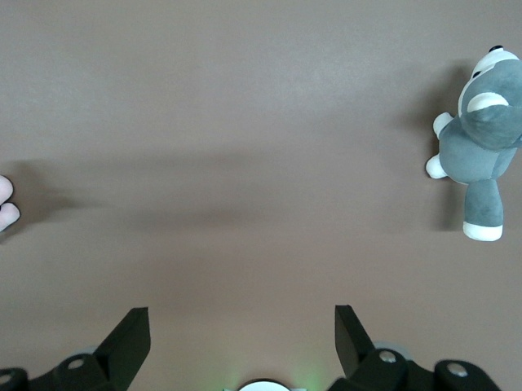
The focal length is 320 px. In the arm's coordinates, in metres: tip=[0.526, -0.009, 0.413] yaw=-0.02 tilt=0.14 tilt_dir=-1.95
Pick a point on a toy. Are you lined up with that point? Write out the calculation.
Toy: pixel (479, 140)
Spot straight below the gripper: (266, 173)
Error right in the picture ≈ 0.297 m
Error up in the picture ≈ 0.064 m
Picture right, in the arm's axes = (cos(yaw), sin(yaw)) = (cos(-0.02), sin(-0.02)) = (1.000, -0.020)
Picture up, in the arm's axes = (-sin(yaw), cos(yaw)) = (0.020, 1.000)
Move = error right * picture right + error up * picture up = 0.297 * (1.000, -0.020) + 0.064 * (0.020, 1.000) = (0.298, 0.058) m
Target = tip + move = (0.526, -0.009) + (0.298, 0.058) = (0.824, 0.049) m
Length of the move = sqrt(0.298^2 + 0.058^2) = 0.304 m
Lined up (within 0.02 m)? 0.304 >= 0.02, so no
